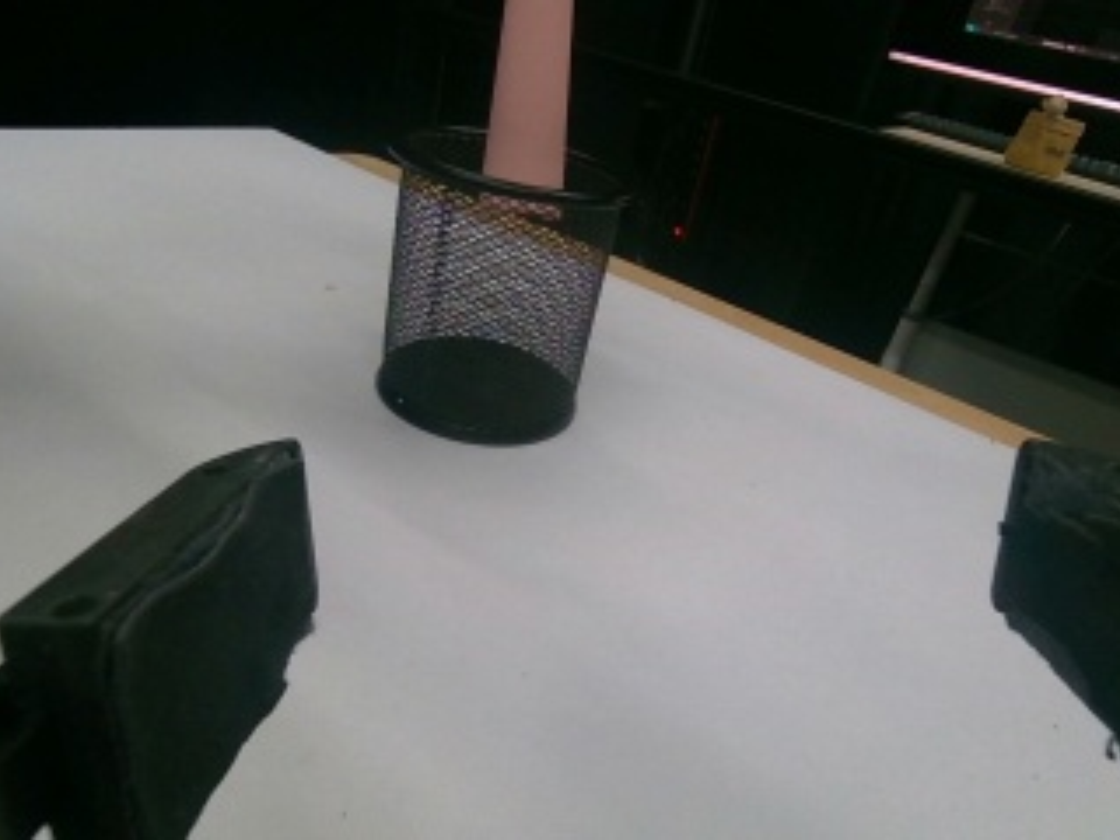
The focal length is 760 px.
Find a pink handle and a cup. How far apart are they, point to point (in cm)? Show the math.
Pink handle: at (530, 89), depth ≈ 26.2 cm
Cup: at (491, 292), depth ≈ 26.2 cm
Gap in the image plane ≈ 7.1 cm
Depth gap = 26.2 - 26.2 = 0.0 cm
Straight-line distance = √(gap in the image plane² + depth gap²) = √(7.1² + 0.0²) = 7.1 cm
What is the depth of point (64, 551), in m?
0.20
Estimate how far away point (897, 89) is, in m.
1.47
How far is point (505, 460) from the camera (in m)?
0.28
